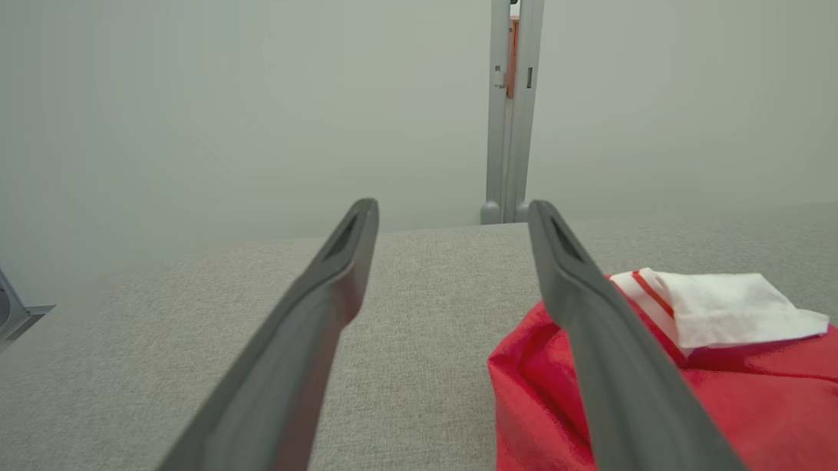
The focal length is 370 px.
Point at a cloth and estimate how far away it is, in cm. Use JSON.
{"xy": [709, 310], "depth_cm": 18.5}
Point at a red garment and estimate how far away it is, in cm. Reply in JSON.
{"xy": [822, 416], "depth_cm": 15.6}
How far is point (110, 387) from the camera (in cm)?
24.4
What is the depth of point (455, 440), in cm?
20.7
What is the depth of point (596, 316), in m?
0.07
